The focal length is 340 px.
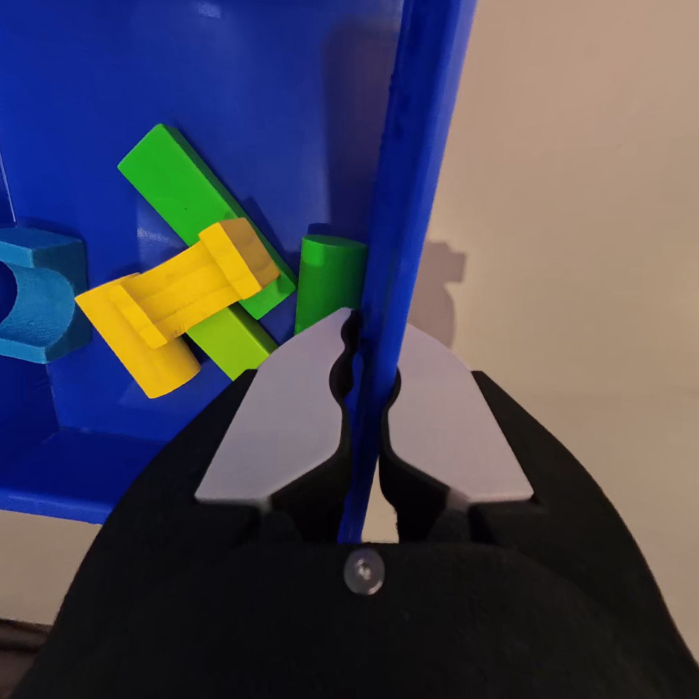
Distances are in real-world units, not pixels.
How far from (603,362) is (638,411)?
4.4cm

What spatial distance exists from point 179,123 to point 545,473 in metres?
0.20

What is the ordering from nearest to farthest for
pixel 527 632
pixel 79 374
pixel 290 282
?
pixel 527 632 → pixel 290 282 → pixel 79 374

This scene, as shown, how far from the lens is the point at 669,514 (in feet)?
0.76

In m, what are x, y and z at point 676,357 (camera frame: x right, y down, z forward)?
(0.188, 0.004, 0.184)

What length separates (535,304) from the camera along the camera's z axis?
0.18 m

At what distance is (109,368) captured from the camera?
219mm

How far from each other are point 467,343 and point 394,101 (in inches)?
4.95

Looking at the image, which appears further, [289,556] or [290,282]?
[290,282]

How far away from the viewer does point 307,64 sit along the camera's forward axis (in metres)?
0.14

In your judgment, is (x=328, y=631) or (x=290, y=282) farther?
(x=290, y=282)

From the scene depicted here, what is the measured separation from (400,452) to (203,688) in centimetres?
4.5

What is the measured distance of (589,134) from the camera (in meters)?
0.14

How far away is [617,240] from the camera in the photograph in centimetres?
16.2

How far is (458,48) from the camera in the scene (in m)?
0.06

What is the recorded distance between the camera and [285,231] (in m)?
0.17

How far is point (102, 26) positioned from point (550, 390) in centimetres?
28.5

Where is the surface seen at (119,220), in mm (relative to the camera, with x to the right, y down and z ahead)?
(-117, -67, 180)

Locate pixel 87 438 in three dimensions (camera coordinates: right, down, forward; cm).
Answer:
(-16.9, 5.6, 23.7)

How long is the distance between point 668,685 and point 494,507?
0.090 feet

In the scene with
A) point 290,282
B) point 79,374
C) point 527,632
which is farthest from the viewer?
point 79,374

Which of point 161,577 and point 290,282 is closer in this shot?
point 161,577

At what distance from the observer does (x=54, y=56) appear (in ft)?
0.50
